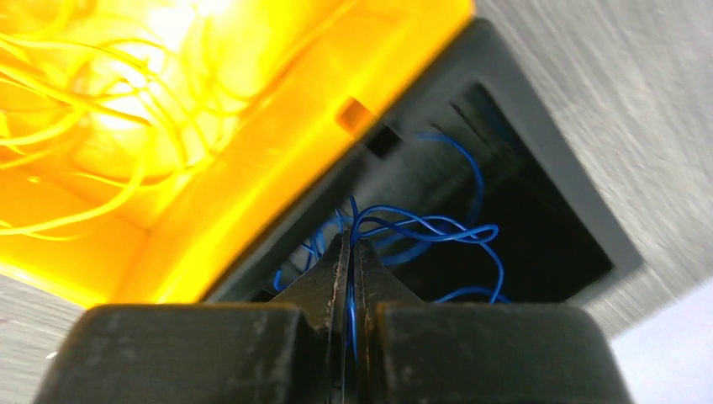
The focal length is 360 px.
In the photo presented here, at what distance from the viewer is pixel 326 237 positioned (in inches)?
7.71

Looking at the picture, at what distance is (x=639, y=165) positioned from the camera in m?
0.212

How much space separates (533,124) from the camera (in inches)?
3.67

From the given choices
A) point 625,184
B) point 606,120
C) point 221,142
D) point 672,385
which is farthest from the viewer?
point 672,385

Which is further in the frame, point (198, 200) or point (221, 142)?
point (221, 142)

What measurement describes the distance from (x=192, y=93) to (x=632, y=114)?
21.9 cm

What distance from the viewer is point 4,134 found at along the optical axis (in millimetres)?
140

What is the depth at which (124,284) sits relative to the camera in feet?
0.474

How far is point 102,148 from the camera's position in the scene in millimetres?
151

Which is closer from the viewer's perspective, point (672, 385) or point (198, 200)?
point (198, 200)

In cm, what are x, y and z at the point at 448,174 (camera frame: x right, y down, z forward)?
(4.7, -1.5, 19.1)

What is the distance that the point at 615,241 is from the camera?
0.126 meters

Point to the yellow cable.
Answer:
(126,115)

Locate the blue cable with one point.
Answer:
(425, 225)

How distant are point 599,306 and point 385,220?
21.4 cm

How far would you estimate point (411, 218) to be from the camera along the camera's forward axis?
0.643ft

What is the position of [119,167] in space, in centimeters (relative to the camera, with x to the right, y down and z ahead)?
(-10.4, -1.6, 15.7)

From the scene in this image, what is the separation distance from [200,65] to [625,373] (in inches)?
16.37

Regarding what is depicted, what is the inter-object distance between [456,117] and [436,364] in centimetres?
15.7
